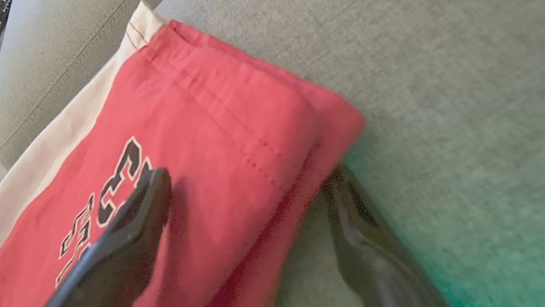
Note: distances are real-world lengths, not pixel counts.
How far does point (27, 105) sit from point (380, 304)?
1.665 ft

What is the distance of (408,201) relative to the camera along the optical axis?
3.51 inches

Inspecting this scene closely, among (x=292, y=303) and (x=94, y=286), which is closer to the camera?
(x=94, y=286)

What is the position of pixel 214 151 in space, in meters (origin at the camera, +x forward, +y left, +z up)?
(0.098, 0.015, 0.001)

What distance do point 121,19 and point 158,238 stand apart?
384mm

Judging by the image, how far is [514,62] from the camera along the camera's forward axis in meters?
0.088

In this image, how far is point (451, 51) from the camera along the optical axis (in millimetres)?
98

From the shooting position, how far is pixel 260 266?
0.089 meters

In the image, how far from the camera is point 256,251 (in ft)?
0.296

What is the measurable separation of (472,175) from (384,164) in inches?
0.75

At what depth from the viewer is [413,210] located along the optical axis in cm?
8.8

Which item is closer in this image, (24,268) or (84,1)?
(24,268)

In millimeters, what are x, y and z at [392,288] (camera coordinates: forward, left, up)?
(71, -21, -24)

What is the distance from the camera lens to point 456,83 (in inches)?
3.69

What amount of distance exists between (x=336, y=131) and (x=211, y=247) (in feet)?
0.129

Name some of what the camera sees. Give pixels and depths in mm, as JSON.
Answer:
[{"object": "shorts", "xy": [210, 148], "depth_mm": 100}]

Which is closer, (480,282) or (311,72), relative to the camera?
(480,282)

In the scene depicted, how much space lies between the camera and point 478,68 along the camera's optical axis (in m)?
0.092
